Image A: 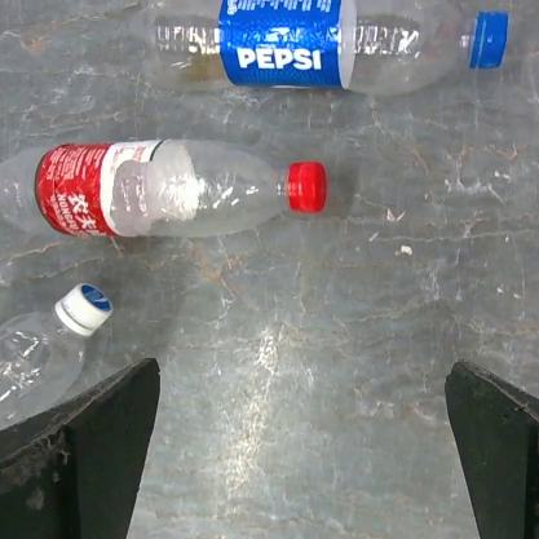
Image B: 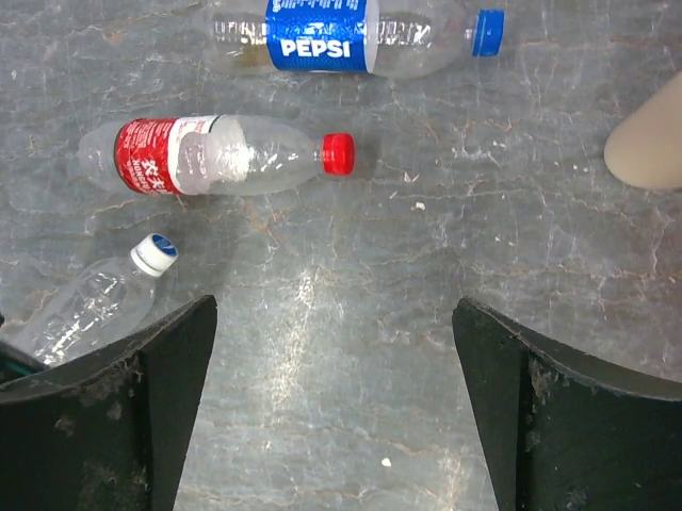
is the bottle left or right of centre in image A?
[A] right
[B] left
[B]
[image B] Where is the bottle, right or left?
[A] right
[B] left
[B]
